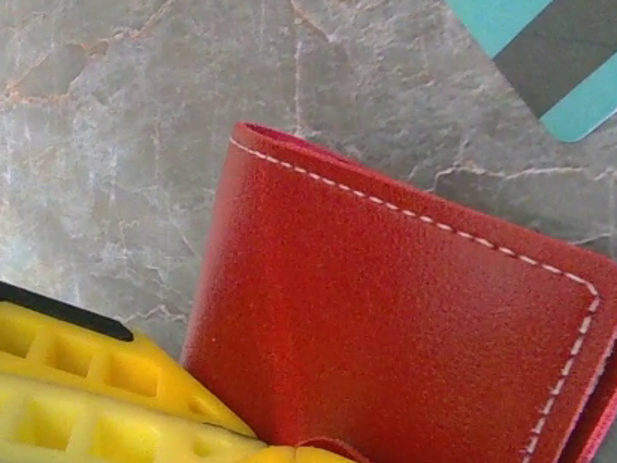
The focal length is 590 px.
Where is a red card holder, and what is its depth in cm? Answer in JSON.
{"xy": [383, 323], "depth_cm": 8.9}
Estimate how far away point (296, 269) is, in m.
0.099
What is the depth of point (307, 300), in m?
0.098
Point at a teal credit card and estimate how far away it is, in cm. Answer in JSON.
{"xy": [586, 0], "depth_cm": 8.0}
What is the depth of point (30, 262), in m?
0.209
